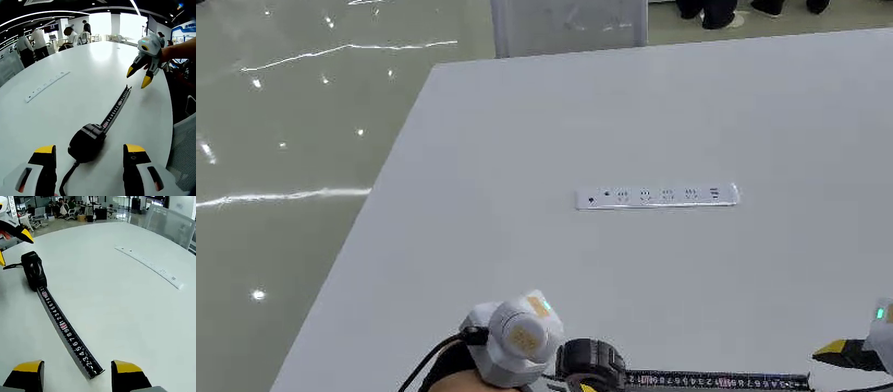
- Straight-line distance, the surface at (118, 297) to the case @ (34, 268)?
- About 0.204 m, straight-line.
- Give me the depth of the surface at (3, 356).
- Estimated at 0.147 m.
- The case @ (34, 268) — depth?
- The depth is 0.245 m.
- Quick check: how far is the surface at (135, 353) from the surface at (3, 356)?
- Looks like 0.241 m.
- Looking at this photo, what's the depth of the surface at (20, 263)?
- Roughly 0.361 m.
